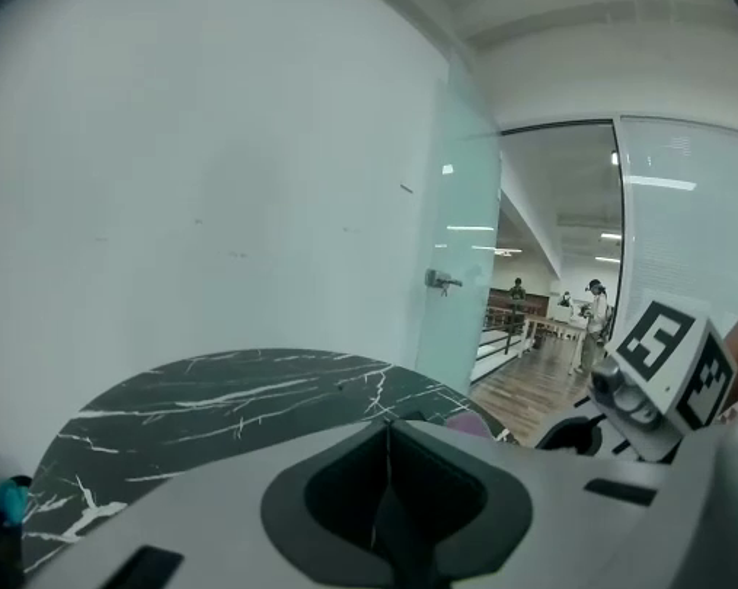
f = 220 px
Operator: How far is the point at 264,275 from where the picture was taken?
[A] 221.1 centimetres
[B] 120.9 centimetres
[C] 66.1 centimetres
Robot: C
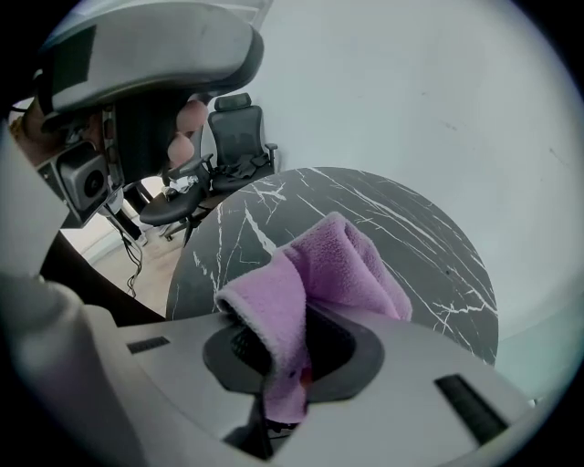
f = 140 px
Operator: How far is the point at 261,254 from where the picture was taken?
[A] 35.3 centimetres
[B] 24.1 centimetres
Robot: B
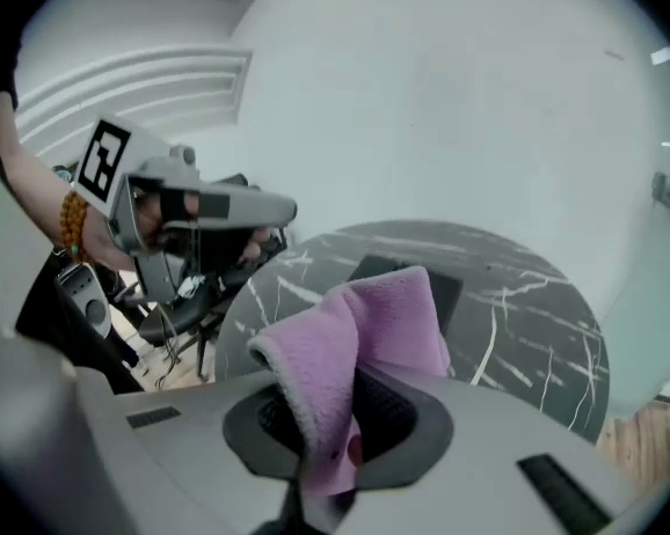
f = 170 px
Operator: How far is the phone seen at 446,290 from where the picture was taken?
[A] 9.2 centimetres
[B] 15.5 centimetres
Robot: B
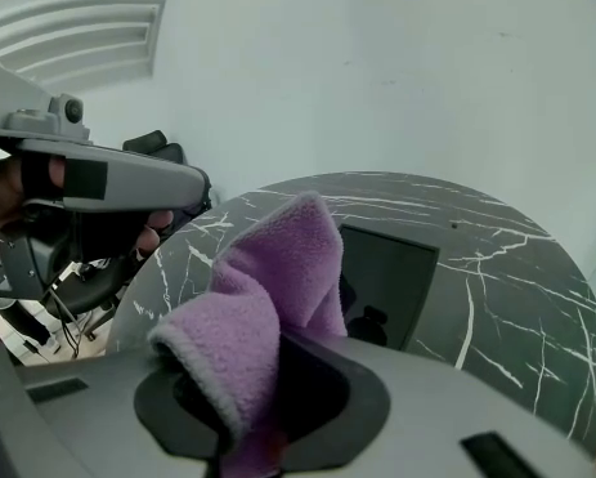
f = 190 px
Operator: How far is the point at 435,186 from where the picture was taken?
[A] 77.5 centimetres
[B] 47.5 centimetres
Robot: B
